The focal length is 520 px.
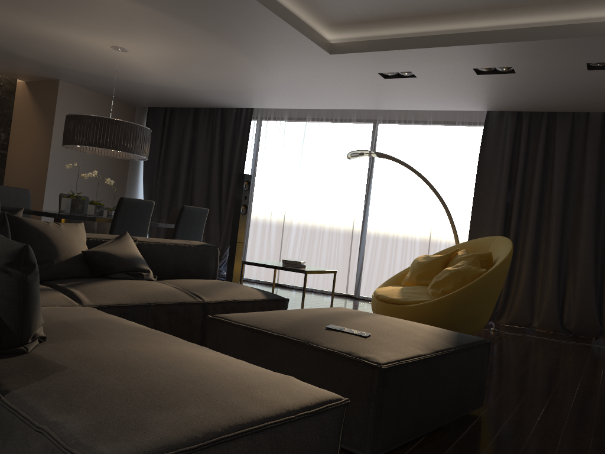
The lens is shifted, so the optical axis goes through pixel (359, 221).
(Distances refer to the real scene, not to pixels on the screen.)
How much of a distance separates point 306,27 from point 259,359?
10.3ft

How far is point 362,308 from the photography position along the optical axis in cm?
621

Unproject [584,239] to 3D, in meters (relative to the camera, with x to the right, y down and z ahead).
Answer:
(2.50, 0.19, 5.79)

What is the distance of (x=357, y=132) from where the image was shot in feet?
23.9

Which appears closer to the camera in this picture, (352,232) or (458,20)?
(458,20)

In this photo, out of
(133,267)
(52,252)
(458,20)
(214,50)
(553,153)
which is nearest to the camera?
(52,252)

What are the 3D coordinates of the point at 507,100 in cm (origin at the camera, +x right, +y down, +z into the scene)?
(160, -132, 563)

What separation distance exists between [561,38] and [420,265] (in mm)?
2259

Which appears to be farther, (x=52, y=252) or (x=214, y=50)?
(x=214, y=50)

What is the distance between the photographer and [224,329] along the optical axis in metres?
2.47

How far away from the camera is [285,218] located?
7594 millimetres

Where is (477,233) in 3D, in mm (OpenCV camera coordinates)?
(1411, 137, 6247)

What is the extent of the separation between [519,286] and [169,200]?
210 inches

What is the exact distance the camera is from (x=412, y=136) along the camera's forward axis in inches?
276

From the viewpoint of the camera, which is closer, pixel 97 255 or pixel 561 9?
pixel 97 255

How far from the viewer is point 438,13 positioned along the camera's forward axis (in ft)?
13.6

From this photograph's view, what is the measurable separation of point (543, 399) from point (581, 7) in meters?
2.76

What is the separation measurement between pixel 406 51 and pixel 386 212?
287 centimetres

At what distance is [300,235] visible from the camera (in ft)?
24.6

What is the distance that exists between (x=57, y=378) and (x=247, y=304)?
1.89 m

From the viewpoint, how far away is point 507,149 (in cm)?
613

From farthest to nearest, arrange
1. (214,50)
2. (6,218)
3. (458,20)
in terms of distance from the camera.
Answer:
(214,50) > (458,20) > (6,218)

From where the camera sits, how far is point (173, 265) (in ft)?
11.9
